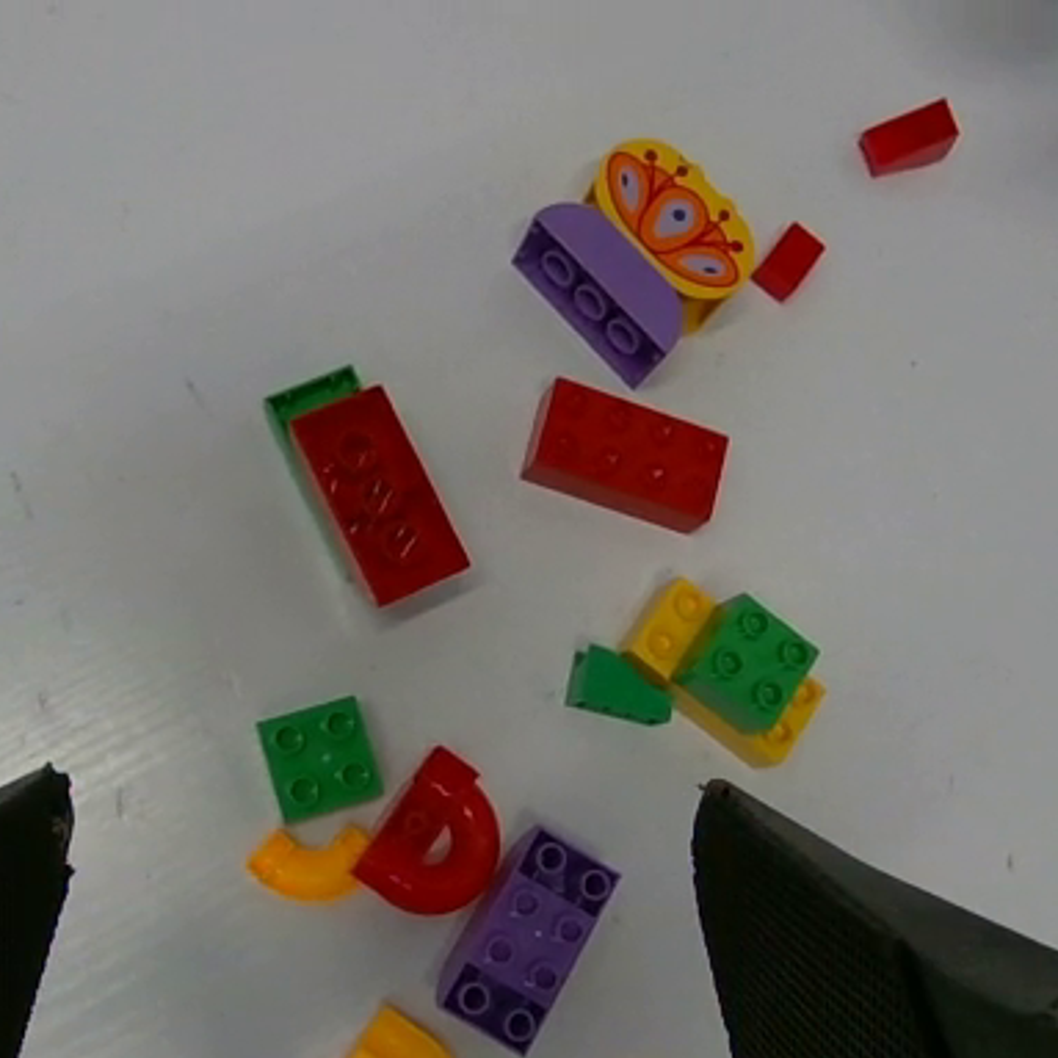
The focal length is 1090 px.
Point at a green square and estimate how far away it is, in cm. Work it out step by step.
Position in the image: (321, 761)
Opposite edges: (306, 710), (334, 809)
Apparent size = √((334 − 306)² + (809 − 710)²) = 103 px
True size ≈ 3.1 cm
Depth = focal length × true size / apparent size = 1090 × 3.1 / 103 = 32.8 cm
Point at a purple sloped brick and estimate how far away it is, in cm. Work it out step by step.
Position in the image: (592, 274)
Opposite edges: (533, 218), (667, 353)
Apparent size = √((667 − 533)² + (353 − 218)²) = 190 px
True size ≈ 6.4 cm
Depth = focal length × true size / apparent size = 1090 × 6.4 / 190 = 36.7 cm
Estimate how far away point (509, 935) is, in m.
0.33
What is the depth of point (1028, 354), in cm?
41.8
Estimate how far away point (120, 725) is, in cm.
33.6
